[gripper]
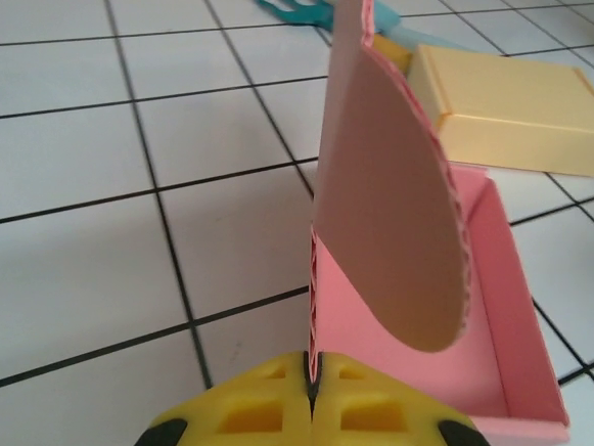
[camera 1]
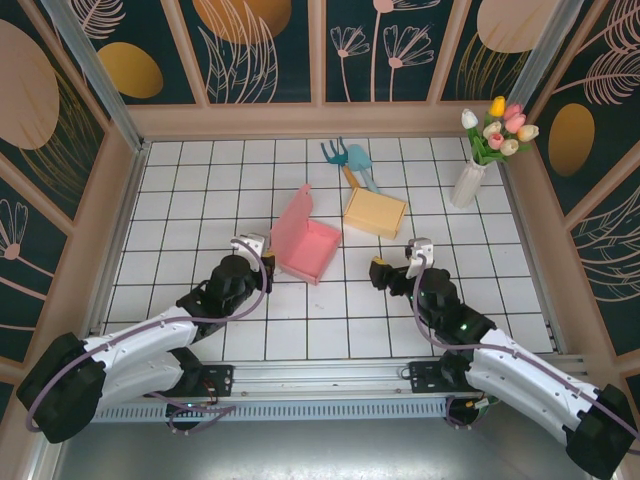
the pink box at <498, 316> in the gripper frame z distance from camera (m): 0.217
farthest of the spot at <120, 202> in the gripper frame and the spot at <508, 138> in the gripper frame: spot at <508, 138> in the gripper frame
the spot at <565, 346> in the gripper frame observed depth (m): 0.231
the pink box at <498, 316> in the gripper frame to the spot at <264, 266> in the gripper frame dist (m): 0.135
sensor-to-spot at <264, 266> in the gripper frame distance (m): 0.243
